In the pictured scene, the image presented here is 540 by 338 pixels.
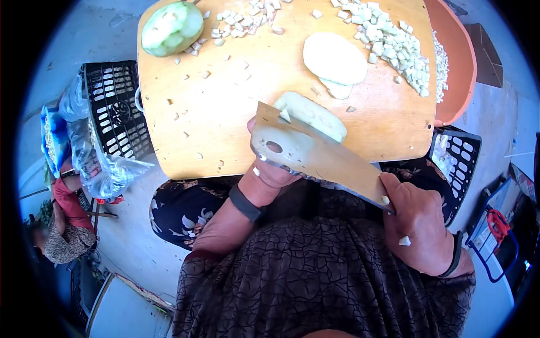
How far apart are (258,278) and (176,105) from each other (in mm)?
301

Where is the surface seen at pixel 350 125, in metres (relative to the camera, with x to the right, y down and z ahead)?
(0.114, -0.082, 0.275)

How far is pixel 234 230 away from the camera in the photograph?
253mm

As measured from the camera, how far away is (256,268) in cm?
19.5

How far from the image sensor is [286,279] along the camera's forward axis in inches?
6.81

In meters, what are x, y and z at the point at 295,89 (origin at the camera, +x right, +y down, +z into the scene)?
(0.017, -0.128, 0.245)

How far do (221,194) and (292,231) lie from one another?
0.559 feet

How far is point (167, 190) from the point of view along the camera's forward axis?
26.2 centimetres

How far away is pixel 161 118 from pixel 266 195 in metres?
0.245

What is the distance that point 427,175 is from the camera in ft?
0.808

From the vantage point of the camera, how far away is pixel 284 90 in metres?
0.247

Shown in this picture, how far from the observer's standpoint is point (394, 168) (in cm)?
32.6

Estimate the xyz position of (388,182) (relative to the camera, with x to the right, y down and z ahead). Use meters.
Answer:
(0.117, 0.012, 0.169)

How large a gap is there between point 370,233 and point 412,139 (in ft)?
0.713

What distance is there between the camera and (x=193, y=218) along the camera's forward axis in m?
0.262

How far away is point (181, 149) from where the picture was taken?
287 millimetres
